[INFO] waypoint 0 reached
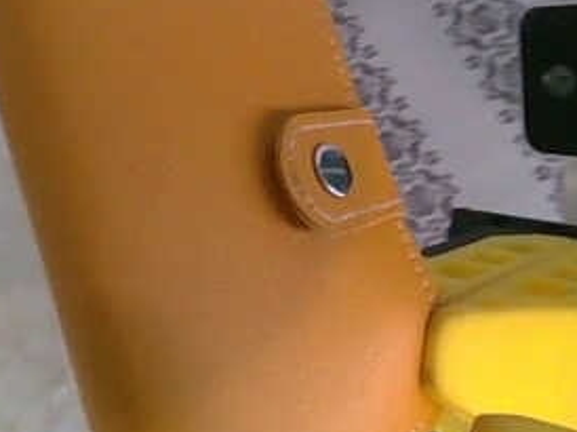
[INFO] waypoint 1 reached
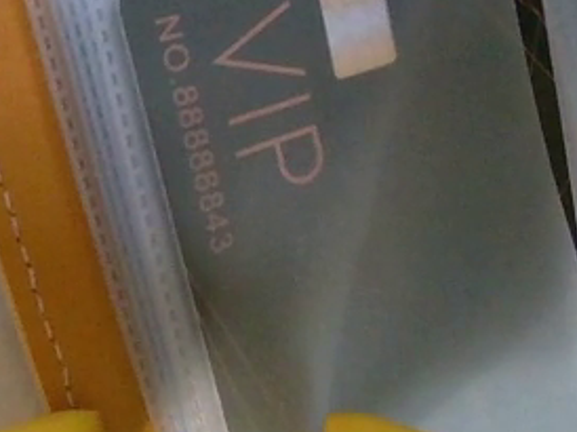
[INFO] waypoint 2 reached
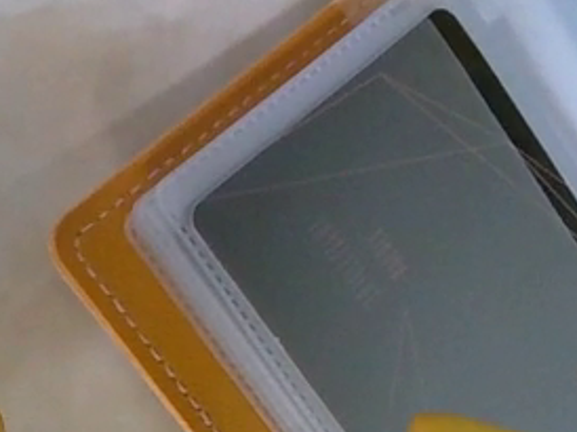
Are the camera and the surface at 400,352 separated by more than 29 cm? Nope.
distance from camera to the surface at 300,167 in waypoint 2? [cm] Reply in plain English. The surface at 300,167 in waypoint 2 has a depth from the camera of 12.2 cm.
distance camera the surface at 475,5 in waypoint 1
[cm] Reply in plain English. The surface at 475,5 in waypoint 1 is at a depth of 10.1 cm.
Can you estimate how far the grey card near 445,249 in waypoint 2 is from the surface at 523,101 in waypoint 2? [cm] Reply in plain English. The direct distance between the surface at 523,101 in waypoint 2 and the grey card near 445,249 in waypoint 2 works out to 2.7 cm.
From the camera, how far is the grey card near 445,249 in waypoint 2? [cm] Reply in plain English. The estimated depth of the grey card near 445,249 in waypoint 2 from the camera is 13.0 cm.
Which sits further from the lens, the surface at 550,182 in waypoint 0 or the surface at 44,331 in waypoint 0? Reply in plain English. Of the surface at 44,331 in waypoint 0 and the surface at 550,182 in waypoint 0, the one with the larger depth is the surface at 550,182 in waypoint 0.
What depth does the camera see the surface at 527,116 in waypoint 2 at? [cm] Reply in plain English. The distance from the camera to the surface at 527,116 in waypoint 2 is 13.6 cm.
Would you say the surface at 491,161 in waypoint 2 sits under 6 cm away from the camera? Nope.
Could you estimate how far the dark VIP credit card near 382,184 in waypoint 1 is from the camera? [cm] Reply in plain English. The range from the camera to the dark VIP credit card near 382,184 in waypoint 1 is 9.7 cm.
